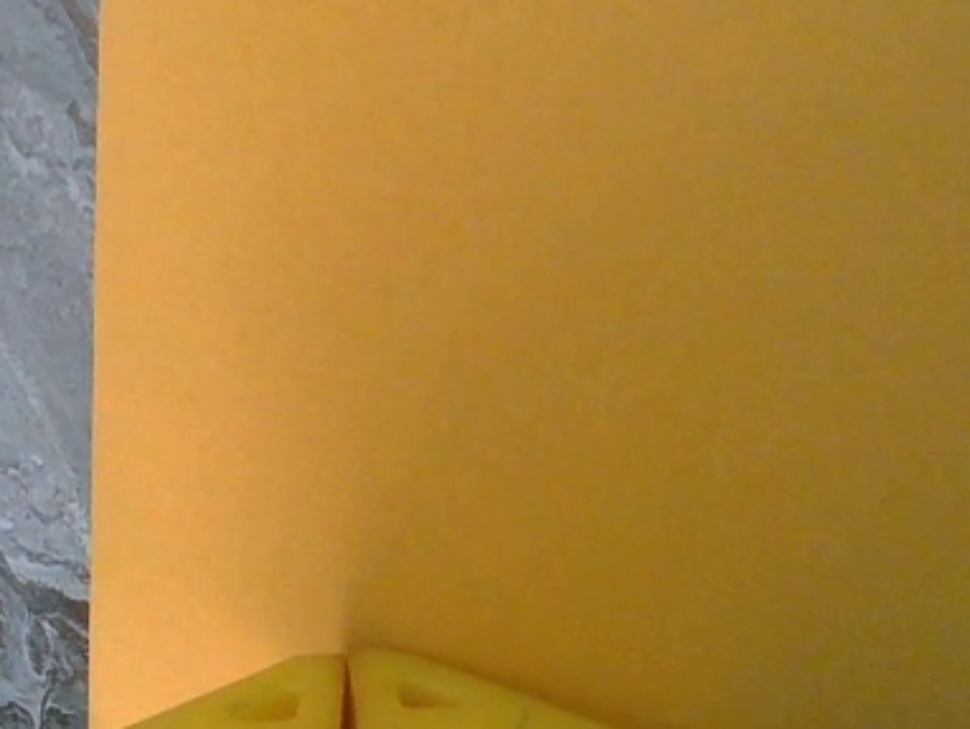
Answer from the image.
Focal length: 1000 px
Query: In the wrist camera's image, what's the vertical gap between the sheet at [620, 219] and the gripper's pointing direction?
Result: up: 51 mm
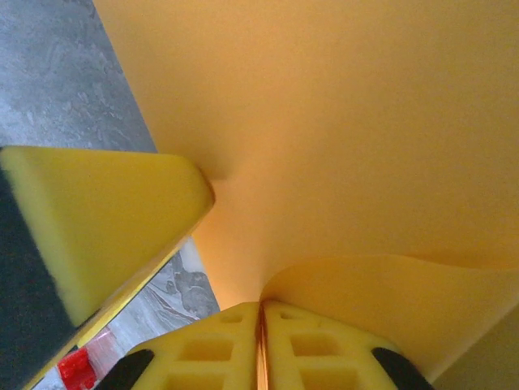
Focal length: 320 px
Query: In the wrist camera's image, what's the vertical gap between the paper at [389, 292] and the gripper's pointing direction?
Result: up: 27 mm
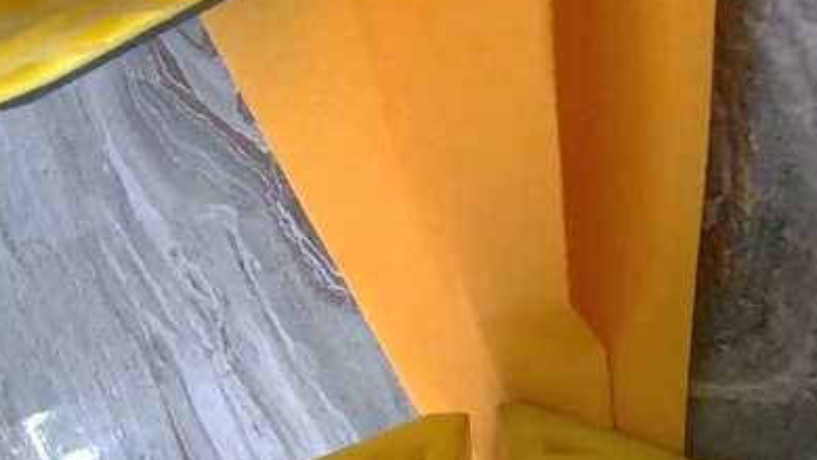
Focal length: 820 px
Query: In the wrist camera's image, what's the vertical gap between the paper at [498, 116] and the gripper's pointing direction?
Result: up: 40 mm
